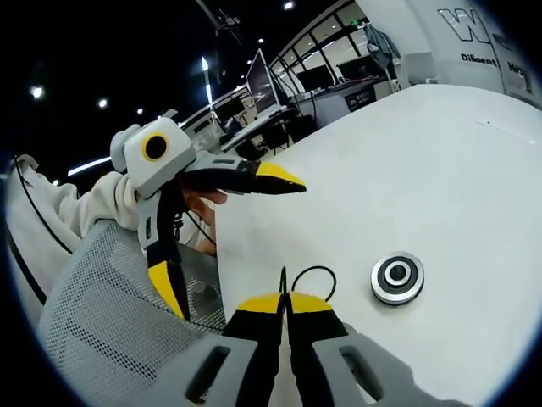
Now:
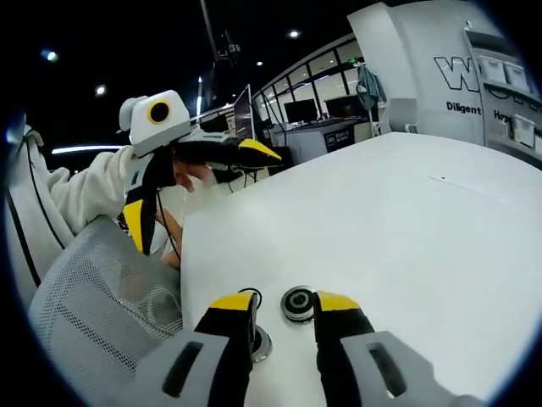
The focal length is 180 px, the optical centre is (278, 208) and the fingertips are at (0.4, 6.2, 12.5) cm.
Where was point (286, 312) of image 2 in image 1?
[378, 292]
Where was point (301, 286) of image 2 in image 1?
[393, 251]
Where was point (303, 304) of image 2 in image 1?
[404, 280]
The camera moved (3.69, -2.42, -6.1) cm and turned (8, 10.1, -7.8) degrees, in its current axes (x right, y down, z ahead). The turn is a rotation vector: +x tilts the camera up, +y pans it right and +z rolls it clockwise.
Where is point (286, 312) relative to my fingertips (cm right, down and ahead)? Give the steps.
In image 1: (378, 292)
Lens distortion: too large to triangulate
Estimated depth ≈ 16.1 cm
Right of the camera ≈ 0.8 cm
Down from the camera ≈ 10.5 cm
Offset = (right, down, depth) - fingertips = (0.8, 10.5, 16.1) - (0.4, 6.2, 12.5) = (0.4, 4.3, 3.6) cm
If I closed now, would that point be between the fingertips? no
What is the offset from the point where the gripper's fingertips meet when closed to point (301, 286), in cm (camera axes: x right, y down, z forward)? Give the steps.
In image 1: (393, 251)
Lens distortion: too large to triangulate
Estimated depth ≈ 18.6 cm
Right of the camera ≈ 2.5 cm
Down from the camera ≈ 8.6 cm
Offset = (right, down, depth) - fingertips = (2.5, 8.6, 18.6) - (0.4, 6.2, 12.5) = (2.1, 2.4, 6.1) cm
If I closed now, would that point be between the fingertips? no
